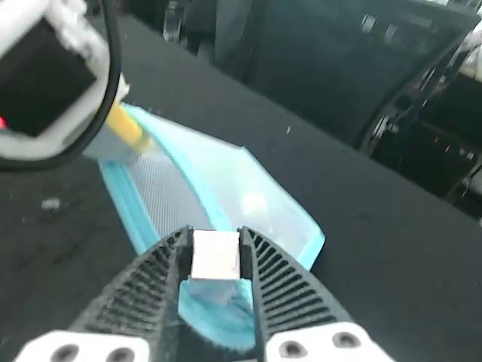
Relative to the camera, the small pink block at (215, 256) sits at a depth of 124 millimetres.
